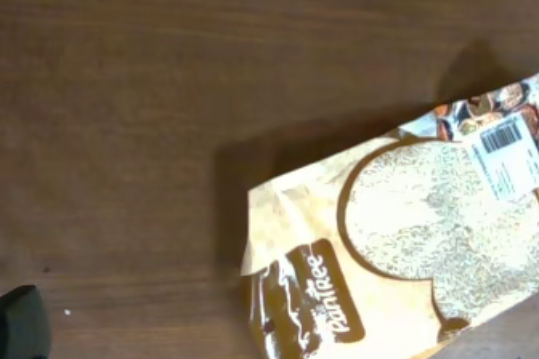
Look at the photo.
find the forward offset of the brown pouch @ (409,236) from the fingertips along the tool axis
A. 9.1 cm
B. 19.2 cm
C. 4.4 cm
B
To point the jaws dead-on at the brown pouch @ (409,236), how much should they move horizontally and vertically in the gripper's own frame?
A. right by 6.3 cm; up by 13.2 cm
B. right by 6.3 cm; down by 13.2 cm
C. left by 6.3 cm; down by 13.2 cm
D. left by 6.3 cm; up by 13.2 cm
B
